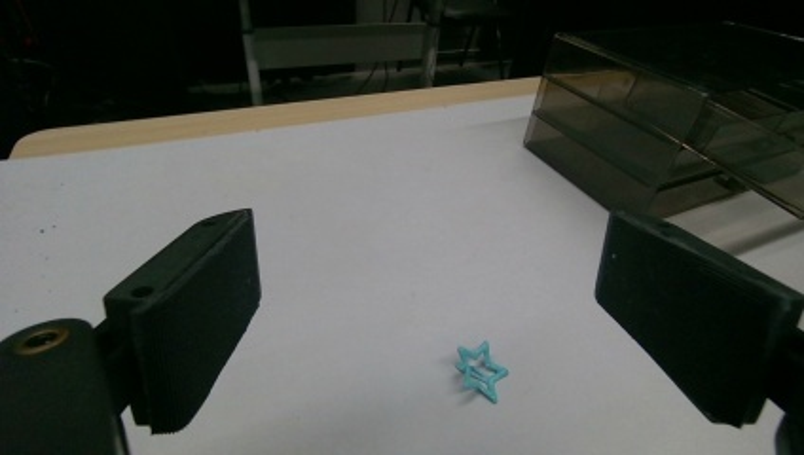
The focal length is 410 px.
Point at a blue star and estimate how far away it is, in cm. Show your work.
Pixel: (480, 372)
Edges: (463, 347), (496, 393)
Size in the image = √((496 − 463)² + (393 − 347)²) = 57 px
Real size ≈ 2.6 cm
Distance = focal length × real size / size in the image = 410 × 2.6 / 57 = 18.7 cm
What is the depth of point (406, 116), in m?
0.426
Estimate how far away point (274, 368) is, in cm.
19.9
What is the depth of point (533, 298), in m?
0.245
